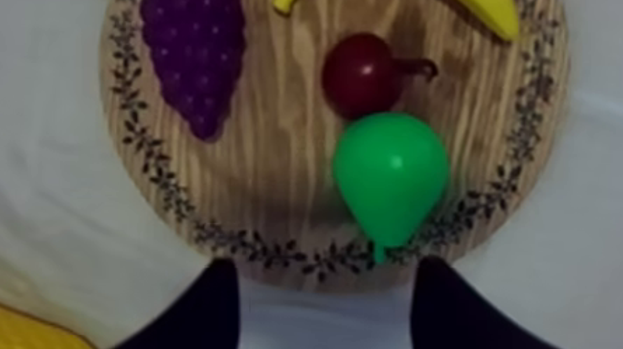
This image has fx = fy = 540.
<question>Depth estimate for the pear located at 389,173, please. (Unit: millimeters)</question>
<answer>311</answer>
<question>Depth estimate for point 18,77, please. (Unit: millimeters)</question>
<answer>401</answer>
<question>Depth estimate for point 241,98, please. (Unit: millimeters)</question>
<answer>377</answer>
<question>Depth estimate for point 342,269, please. (Unit: millimeters)</question>
<answer>374</answer>
<question>Depth estimate for point 622,70, please. (Unit: millimeters)</question>
<answer>332</answer>
<question>Depth estimate for point 333,307, please. (Unit: millimeters)</question>
<answer>390</answer>
<question>Looking at this photo, what's the depth of point 42,335, in millimeters?</question>
<answer>386</answer>
<question>At what distance from the camera does point 27,97 appear, in millimeters?</question>
<answer>402</answer>
